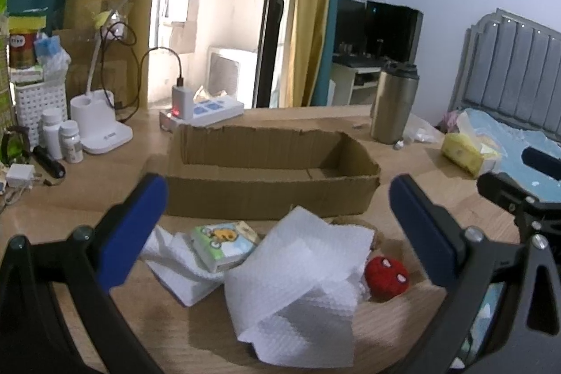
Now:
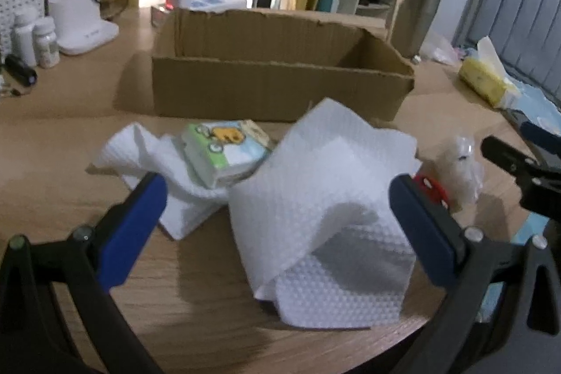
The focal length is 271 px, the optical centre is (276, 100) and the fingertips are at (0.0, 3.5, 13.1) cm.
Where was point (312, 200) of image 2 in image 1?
[277, 281]
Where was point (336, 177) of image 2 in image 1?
[295, 267]
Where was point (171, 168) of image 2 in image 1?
[183, 257]
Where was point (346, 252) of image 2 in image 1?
[305, 315]
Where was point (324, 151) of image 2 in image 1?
[287, 249]
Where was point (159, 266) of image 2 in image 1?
[175, 323]
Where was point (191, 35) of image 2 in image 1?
[194, 149]
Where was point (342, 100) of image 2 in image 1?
[311, 206]
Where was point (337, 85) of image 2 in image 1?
[310, 191]
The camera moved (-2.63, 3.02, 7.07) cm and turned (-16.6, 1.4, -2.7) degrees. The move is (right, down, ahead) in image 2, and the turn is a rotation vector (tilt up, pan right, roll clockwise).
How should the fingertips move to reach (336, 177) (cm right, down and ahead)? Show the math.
In image 1: (295, 267)
Lens distortion: significant, but it mostly cancels in the depth
Corrected for the turn = (295, 267) rotated by (16.6, -1.4, 2.7) degrees = (281, 173)
Shift in x = 281 − 336 = -55 px
Pixels from centre = 281 − 276 = 5 px
Depth = (focal length × move right − pixels from centre × move ahead) / shift = (271 × (-2.63) − 5 × 7.07) / (-55) = (-712.73 − 35.35) / (-55) = -748.08 / (-55) = 13.6 cm
Right of the camera ≈ 3.2 cm
Down from the camera ≈ 4.0 cm
From the fingertips = (right, down, depth) − fingertips = (3.2, 4.0, 13.6) − (0.0, 3.5, 13.1) = (3.2, 0.5, 0.5) cm
Between the fingers? maybe
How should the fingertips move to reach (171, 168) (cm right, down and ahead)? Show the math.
In image 1: (183, 257)
Lens distortion: too large to triangulate
Depth by eye ≈ 16.5 cm
Right of the camera ≈ -6.9 cm
Down from the camera ≈ 4.5 cm
From the fingertips = (right, down, depth) − fingertips = (-6.9, 4.5, 16.5) − (0.0, 3.5, 13.1) = (-6.9, 1.0, 3.4) cm
Between the fingers? no
